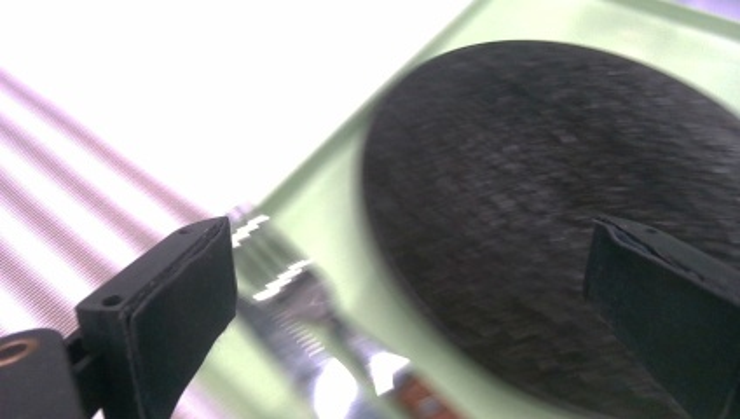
the fork @ column 288, row 288 observed depth: 17 centimetres
further back: the point at column 171, row 110 or the point at column 569, row 295: the point at column 171, row 110
depth reading for the plate @ column 557, row 217: 18 centimetres
the plate @ column 557, row 217 to the fork @ column 288, row 288 dist: 13 centimetres
lens-to-point at column 178, row 133 distance: 22 centimetres
